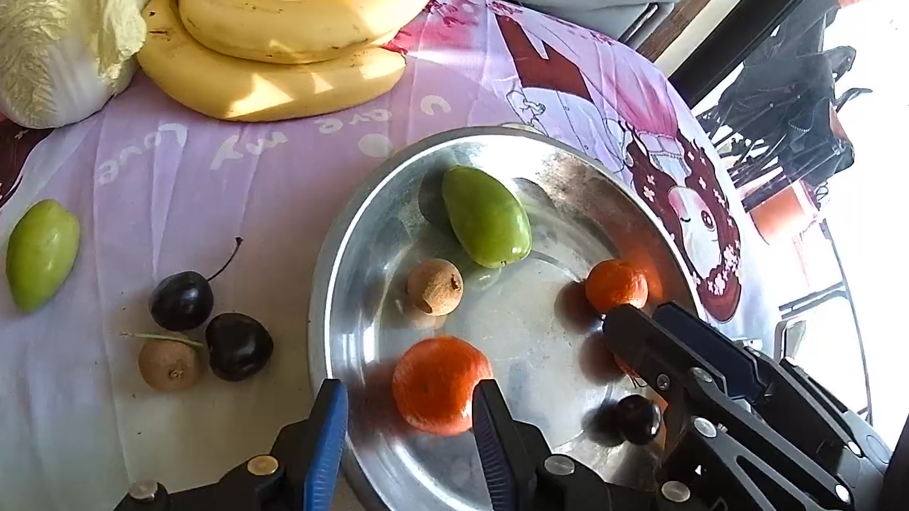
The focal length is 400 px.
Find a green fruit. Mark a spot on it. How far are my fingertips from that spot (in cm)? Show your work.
Where the fingertips would meet: pixel (406, 393), depth ≈ 13.1 cm
Green fruit: pixel (490, 221), depth ≈ 18.4 cm
Forward = object depth − fingertip depth = 18.4 − 13.1 = 5.3 cm
Right of the fingertips ≈ 4.0 cm
Down from the fingertips ≈ -6.7 cm
Straight-line distance = √(forward² + right² + down²) = √(5.3² + 4.0² + (-6.7)²) = 9.4 cm
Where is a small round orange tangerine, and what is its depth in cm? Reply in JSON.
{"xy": [613, 283], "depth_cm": 19.8}
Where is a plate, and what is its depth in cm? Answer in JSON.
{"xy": [526, 315], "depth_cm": 20.8}
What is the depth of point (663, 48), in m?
0.505
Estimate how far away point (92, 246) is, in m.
0.153
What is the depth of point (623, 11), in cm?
37.2
